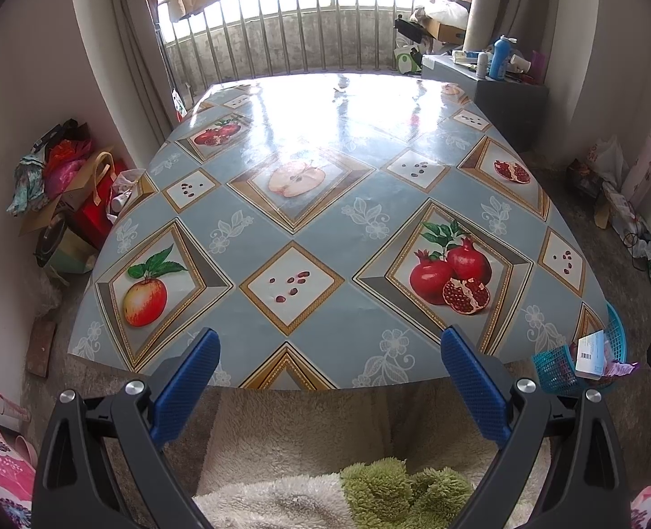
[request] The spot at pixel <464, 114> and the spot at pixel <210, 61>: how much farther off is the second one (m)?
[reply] About 1.39 metres.
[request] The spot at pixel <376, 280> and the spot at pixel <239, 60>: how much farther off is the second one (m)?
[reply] About 1.62 metres.
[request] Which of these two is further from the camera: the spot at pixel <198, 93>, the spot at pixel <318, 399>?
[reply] The spot at pixel <198, 93>.
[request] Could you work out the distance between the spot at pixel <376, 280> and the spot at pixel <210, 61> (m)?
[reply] About 2.61 metres.
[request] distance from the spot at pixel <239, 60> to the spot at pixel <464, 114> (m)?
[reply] About 2.31 metres.
